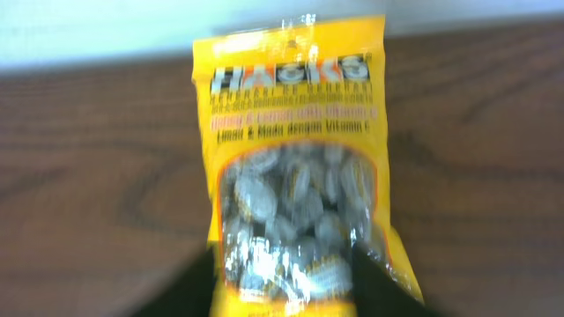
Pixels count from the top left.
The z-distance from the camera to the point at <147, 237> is 6.4 in.
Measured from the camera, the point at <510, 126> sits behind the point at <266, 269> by 1.6 in.
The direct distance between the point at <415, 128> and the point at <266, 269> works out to 4.8 in.
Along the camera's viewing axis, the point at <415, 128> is 6.9 in out.
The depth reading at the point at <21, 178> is 6.7 in.
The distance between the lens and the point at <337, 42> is 6.4 in.
